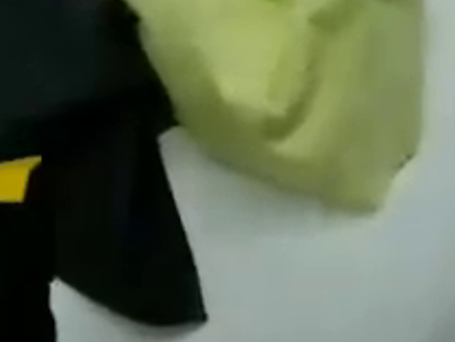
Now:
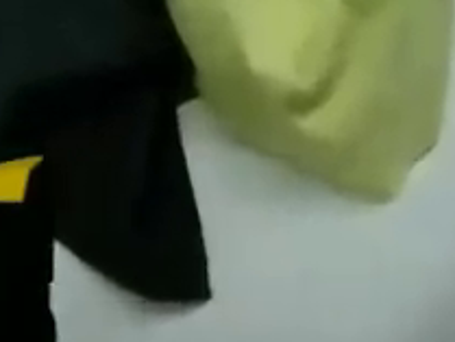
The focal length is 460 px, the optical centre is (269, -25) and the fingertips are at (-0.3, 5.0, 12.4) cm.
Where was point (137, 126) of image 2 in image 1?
[119, 154]
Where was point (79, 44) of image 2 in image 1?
[55, 81]
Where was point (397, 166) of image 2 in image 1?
[379, 177]
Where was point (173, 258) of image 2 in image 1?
[164, 282]
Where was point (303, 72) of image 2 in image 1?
[275, 98]
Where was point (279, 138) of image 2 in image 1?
[259, 159]
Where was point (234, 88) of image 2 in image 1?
[209, 115]
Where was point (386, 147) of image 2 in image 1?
[362, 160]
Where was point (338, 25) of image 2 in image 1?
[307, 45]
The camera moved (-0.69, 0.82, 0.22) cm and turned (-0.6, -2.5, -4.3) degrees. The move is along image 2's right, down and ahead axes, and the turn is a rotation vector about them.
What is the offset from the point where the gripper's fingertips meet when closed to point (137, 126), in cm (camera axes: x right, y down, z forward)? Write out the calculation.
In image 1: (119, 154)
Lens distortion: too large to triangulate
Depth by eye ~ 16.7 cm
Right of the camera ~ -5.1 cm
Down from the camera ~ 5.9 cm
From the fingertips = (right, down, depth) - fingertips = (-5.1, 5.9, 16.7) - (-0.3, 5.0, 12.4) = (-4.8, 0.9, 4.3) cm
Is that point where the fingertips would close? no
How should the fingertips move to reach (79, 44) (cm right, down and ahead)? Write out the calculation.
In image 1: (55, 81)
Lens distortion: too large to triangulate
Depth by eye ~ 17.6 cm
Right of the camera ~ -7.8 cm
Down from the camera ~ 2.8 cm
From the fingertips = (right, down, depth) - fingertips = (-7.8, 2.8, 17.6) - (-0.3, 5.0, 12.4) = (-7.5, -2.2, 5.2) cm
Is that point where the fingertips would close? no
